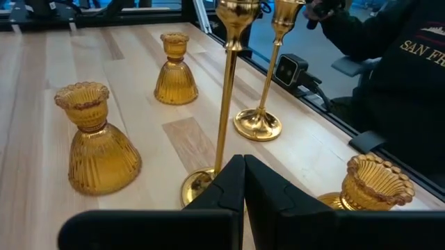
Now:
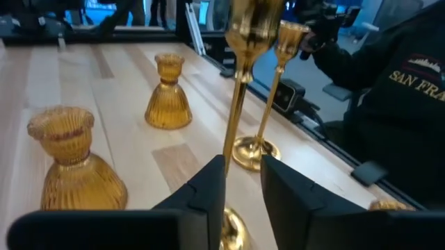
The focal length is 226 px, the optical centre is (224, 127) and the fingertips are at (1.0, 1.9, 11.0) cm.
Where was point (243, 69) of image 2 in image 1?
[233, 39]
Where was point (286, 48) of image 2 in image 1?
[283, 21]
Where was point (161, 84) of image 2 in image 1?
[168, 62]
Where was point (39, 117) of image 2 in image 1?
[63, 90]
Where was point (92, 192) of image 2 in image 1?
[111, 158]
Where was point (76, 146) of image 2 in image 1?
[96, 115]
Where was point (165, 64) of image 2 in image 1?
[171, 42]
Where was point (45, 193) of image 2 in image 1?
[72, 157]
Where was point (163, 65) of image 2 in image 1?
[168, 44]
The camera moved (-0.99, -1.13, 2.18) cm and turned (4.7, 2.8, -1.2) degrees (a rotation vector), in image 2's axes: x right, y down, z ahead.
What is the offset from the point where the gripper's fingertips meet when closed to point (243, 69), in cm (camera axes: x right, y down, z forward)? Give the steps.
Same point in image 1: (233, 39)
Lens distortion: small
With the camera's turn undone = (233, 39) rotated by (-4.7, -2.8, 1.2) degrees = (223, 60)
Disparity in x = 223 - 243 = -20 px
Pixels from centre = 223 - 224 = -1 px
Depth = (focal length * move right - pixels from centre * move ahead) / disparity = (226 * (-0.99) - (-1) * 2.18) / (-20) = (-223.74 - (-2.18)) / (-20) = -221.56 / (-20) = 11.1 cm
Right of the camera = (x - centre x) * depth / focal length = (243 - 224) * 11.1 / 226 = 0.9 cm
Down from the camera = (y - centre y) * depth / focal length = (69 - 127) * 11.1 / 226 = -2.8 cm
From the fingertips = (right, down, depth) - fingertips = (0.9, -2.8, 11.1) - (1.0, 1.9, 11.0) = (-0.1, -4.7, 0.1) cm
Would closing now pinch that exact spot? no
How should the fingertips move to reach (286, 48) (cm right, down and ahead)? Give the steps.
Same point in image 1: (283, 21)
Lens distortion: small
With the camera's turn undone = (283, 21) rotated by (-4.7, -2.8, 1.2) degrees = (271, 45)
Disparity in x = 271 - 286 = -15 px
Pixels from centre = 271 - 224 = 47 px
Depth = (focal length * move right - pixels from centre * move ahead) / disparity = (226 * (-0.99) - 47 * 2.18) / (-15) = (-223.74 - 102.46) / (-15) = -326.2 / (-15) = 21.7 cm
Right of the camera: about 6.1 cm
Down from the camera: about -7.7 cm
From the fingertips = (right, down, depth) - fingertips = (6.1, -7.7, 21.7) - (1.0, 1.9, 11.0) = (5.1, -9.6, 10.7) cm
Would closing now pinch that exact spot? no
